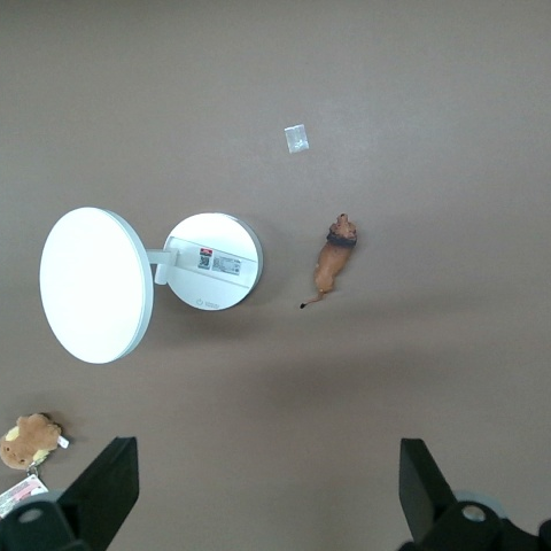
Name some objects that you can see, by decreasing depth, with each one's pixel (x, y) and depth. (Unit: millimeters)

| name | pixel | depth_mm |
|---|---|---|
| brown animal figurine | [341, 239] | 487 |
| white round lamp | [96, 276] | 336 |

